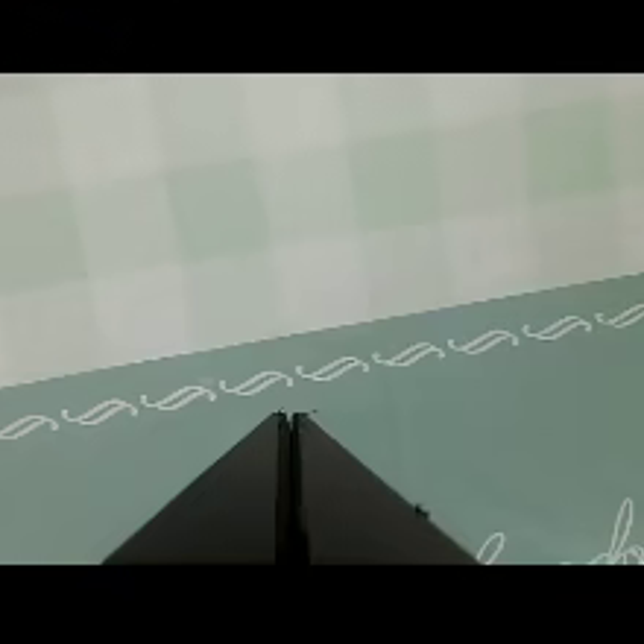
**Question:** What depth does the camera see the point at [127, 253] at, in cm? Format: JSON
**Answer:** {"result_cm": 29.5}

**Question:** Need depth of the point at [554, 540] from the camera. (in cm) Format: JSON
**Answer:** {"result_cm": 33.5}

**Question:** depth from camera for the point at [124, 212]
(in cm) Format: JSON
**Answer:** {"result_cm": 29.2}

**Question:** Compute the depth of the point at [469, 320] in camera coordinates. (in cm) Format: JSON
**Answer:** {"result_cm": 31.7}

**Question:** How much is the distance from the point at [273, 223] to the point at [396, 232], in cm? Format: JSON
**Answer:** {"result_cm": 5.3}

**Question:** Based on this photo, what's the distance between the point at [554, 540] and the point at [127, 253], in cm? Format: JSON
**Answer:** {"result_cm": 23.7}

